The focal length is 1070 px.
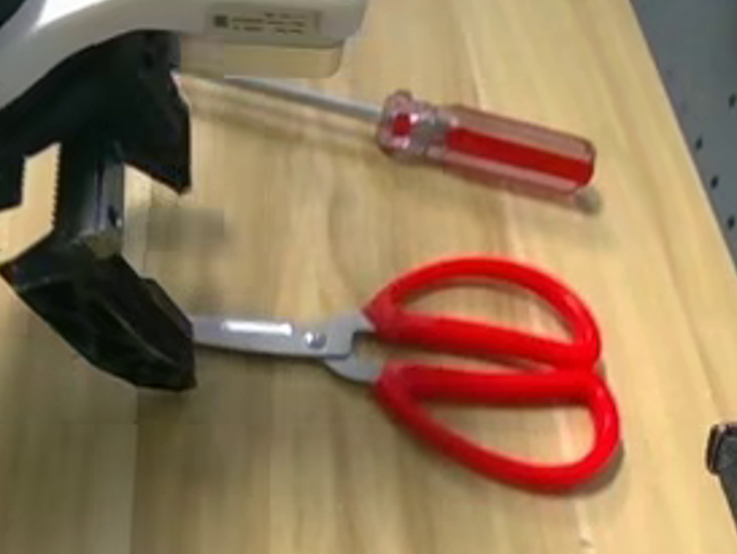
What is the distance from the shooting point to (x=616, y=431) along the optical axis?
1.112 ft

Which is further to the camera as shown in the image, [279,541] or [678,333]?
[678,333]

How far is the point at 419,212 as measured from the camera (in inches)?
15.37

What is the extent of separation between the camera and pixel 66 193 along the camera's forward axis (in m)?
0.247

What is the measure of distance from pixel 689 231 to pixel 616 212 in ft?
0.103

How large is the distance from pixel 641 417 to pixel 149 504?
169 mm

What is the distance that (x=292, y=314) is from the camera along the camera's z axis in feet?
1.103

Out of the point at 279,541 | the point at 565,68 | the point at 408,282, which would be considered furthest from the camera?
the point at 565,68

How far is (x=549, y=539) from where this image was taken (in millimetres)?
310

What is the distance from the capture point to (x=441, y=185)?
1.325ft

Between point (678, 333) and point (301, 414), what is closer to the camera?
point (301, 414)

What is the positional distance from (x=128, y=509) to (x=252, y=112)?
176mm

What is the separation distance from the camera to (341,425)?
0.312 m

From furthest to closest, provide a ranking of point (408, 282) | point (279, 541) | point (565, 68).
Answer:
point (565, 68)
point (408, 282)
point (279, 541)

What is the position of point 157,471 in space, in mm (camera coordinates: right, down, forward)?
(-57, 53, 281)

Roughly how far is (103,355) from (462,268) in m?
0.143

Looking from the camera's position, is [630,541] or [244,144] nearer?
[630,541]

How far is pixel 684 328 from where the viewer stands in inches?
15.53

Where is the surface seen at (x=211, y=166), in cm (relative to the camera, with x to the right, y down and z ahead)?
(-5.5, -3.8, 37.0)

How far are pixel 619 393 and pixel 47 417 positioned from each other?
0.188m

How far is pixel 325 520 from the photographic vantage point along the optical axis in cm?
28.9

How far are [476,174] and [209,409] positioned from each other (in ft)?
0.531

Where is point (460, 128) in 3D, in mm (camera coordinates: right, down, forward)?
(32, -53, 398)
